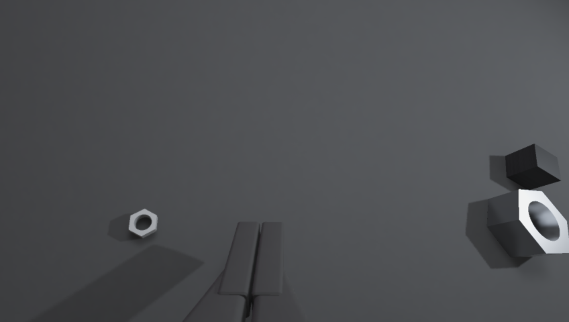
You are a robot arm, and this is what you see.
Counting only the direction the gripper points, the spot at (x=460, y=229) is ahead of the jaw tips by 0.053 metres.
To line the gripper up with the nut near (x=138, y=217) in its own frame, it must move 0.004 metres up.
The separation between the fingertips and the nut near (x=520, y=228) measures 0.159 metres.
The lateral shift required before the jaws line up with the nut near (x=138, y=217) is 0.051 metres left.
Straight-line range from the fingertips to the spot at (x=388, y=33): 0.214 metres.
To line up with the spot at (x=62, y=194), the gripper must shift left.
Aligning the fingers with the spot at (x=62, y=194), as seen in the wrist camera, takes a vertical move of 0.013 metres up.
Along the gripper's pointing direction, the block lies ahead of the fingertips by 0.087 metres.
